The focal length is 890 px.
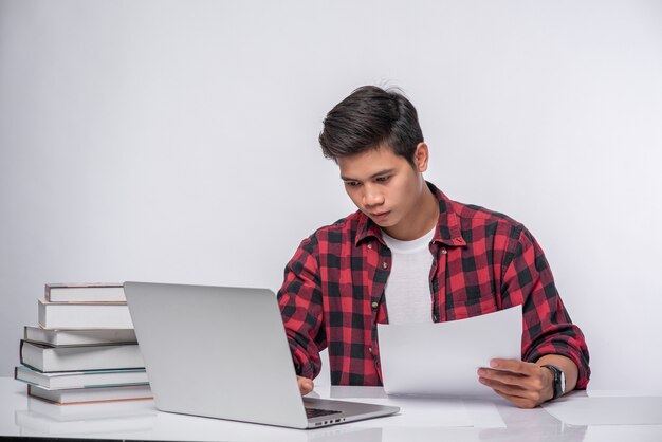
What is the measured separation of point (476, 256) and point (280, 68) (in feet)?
3.99

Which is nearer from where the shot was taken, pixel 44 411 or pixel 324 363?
pixel 44 411

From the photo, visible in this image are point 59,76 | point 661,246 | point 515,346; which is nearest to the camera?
point 515,346

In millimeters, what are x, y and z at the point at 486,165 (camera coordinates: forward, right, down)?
(2838, 499, -178)

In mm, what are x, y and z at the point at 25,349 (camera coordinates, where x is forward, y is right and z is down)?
(1729, -595, 250)

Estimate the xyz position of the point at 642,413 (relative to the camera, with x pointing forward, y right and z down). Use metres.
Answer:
(1.46, 0.51, 0.32)

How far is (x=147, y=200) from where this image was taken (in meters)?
3.12

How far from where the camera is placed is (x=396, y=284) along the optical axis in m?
2.13

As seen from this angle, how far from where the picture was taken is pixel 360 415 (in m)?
1.40

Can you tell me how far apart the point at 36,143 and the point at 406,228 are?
171 cm

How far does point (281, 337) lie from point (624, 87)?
187cm

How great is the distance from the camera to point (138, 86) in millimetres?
3148

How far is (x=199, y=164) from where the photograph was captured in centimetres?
308

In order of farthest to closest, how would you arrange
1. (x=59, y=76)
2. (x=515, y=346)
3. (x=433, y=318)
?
(x=59, y=76) > (x=433, y=318) > (x=515, y=346)

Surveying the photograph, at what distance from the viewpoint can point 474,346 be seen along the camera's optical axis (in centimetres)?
152

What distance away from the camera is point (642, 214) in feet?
9.04

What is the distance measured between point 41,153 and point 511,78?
5.57 ft

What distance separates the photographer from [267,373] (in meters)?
1.32

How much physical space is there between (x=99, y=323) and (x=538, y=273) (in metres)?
0.98

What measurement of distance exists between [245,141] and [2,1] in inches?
44.3

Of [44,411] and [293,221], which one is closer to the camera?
[44,411]

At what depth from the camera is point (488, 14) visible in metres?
2.86

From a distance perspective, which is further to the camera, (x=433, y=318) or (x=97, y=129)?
(x=97, y=129)
